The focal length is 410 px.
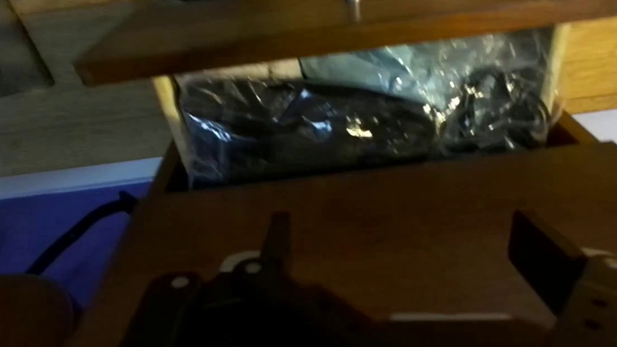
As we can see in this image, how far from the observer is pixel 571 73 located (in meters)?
1.05

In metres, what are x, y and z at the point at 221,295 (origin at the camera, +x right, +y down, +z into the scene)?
(-0.024, 0.034, 0.113)

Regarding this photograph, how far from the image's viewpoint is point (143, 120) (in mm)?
1149

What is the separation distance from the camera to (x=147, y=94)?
1.10m

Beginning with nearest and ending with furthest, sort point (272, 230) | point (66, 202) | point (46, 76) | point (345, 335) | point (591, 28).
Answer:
1. point (345, 335)
2. point (272, 230)
3. point (591, 28)
4. point (46, 76)
5. point (66, 202)

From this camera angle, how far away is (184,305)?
9.9 centimetres

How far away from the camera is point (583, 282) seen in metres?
0.10

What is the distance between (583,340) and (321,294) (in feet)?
0.18

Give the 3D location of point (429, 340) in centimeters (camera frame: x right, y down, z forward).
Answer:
(2.6, 3.7, 8.8)

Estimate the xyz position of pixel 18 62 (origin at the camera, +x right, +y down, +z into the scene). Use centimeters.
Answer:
(-71.2, -27.2, 103.5)

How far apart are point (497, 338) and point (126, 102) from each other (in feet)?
3.87

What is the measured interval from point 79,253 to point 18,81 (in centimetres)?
46.5

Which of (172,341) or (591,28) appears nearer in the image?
(172,341)

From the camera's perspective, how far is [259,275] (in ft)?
0.37

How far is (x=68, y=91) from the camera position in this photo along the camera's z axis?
109.8 cm

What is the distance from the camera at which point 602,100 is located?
109.2 cm

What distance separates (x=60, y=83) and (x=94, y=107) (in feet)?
0.30

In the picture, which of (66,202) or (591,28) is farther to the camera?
(66,202)

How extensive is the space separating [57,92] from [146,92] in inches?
9.01

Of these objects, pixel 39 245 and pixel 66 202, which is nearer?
pixel 39 245

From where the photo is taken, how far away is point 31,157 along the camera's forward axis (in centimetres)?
122.0

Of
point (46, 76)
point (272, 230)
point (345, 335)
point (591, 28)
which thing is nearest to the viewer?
point (345, 335)

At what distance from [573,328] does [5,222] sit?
4.448 feet
